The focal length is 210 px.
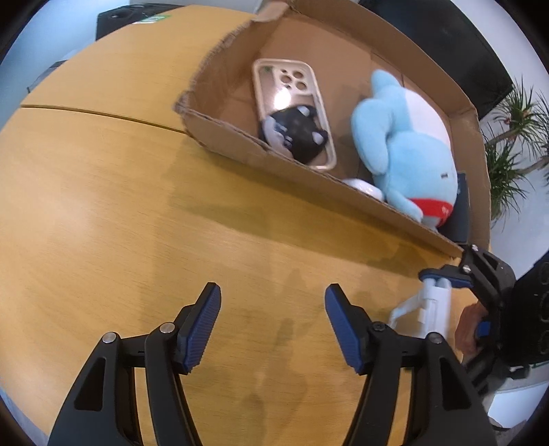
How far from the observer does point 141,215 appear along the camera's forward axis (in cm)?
19.4

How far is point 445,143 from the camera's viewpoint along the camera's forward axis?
0.163m

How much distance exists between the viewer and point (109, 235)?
17.5 cm

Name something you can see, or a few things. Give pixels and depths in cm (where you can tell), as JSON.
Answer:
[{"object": "black carton", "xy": [460, 206]}, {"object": "cardboard box", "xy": [275, 161]}, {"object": "black round toy", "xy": [295, 133]}, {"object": "phone case", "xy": [291, 79], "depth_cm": 22.5}, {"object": "table", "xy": [103, 206], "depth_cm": 18.2}, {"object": "blue plush", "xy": [405, 144], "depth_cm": 17.4}]

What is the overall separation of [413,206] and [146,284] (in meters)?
0.266

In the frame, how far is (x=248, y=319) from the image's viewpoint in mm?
191

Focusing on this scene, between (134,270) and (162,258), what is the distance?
0.032m

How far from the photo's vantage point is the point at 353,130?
0.628 feet

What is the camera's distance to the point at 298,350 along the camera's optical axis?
19.2 centimetres

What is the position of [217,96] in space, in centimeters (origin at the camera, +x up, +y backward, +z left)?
(13.2, -18.6, 5.4)

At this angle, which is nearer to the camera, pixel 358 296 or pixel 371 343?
pixel 371 343

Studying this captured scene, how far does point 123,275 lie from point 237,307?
0.384 ft

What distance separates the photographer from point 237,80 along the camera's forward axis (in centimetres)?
21.4

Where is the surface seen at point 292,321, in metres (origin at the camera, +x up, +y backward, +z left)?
(-0.097, -0.202, -0.022)

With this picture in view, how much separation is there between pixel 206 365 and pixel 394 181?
25.1 centimetres

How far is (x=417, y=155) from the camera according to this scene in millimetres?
166

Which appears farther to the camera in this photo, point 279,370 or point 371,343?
point 279,370

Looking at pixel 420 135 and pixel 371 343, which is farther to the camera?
pixel 420 135
